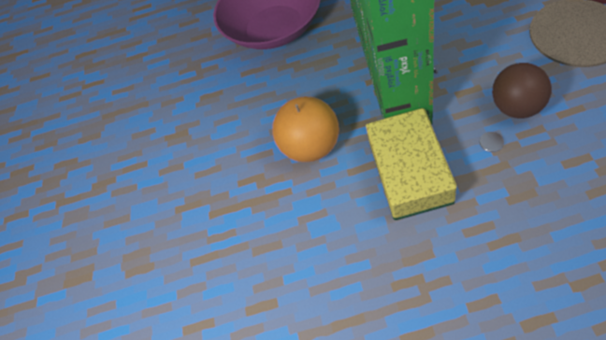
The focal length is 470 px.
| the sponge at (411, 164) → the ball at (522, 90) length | 13.0cm. |
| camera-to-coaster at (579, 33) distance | 50.8cm. |
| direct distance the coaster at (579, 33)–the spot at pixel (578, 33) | 0.1cm. |
